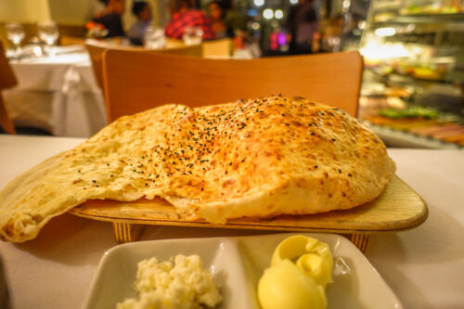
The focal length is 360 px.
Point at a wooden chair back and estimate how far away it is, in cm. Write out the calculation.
Position in the image: (225, 80)
Edges: (105, 82), (359, 78)
Size in the image = sqrt((359 - 105)**2 + (82 - 78)**2) = 254 px
True size ~ 38.1 cm
Depth = focal length * true size / size in the image = 360 * 38.1 / 254 = 54.0 cm
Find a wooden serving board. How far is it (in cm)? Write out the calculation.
Position in the image: (342, 223)
Edges: (70, 212), (426, 214)
Size in the image = sqrt((426 - 70)**2 + (214 - 212)**2) = 356 px
True size ~ 27.4 cm
Depth = focal length * true size / size in the image = 360 * 27.4 / 356 = 27.7 cm
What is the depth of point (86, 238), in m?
0.296
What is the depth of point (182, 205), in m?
0.283
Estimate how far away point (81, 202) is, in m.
0.282
